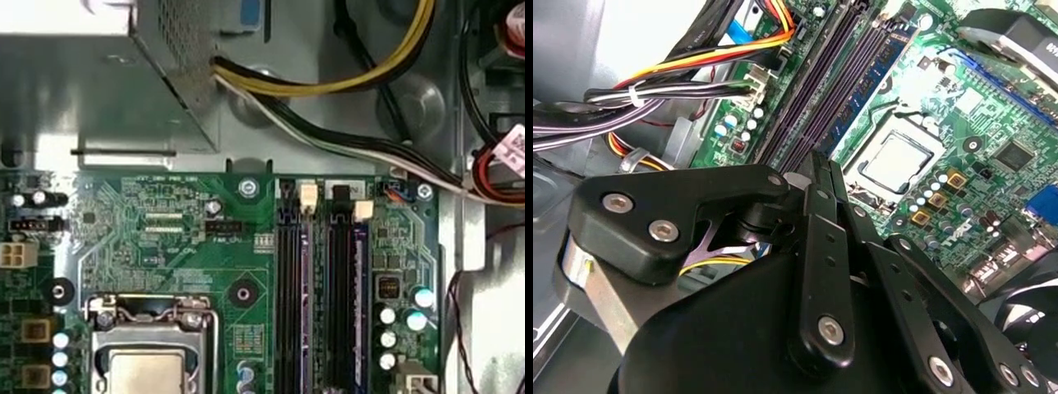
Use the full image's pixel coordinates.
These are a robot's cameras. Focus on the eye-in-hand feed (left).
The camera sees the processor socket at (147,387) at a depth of twenty-two centimetres.
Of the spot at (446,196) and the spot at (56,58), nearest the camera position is the spot at (56,58).
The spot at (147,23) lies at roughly ten centimetres from the camera.
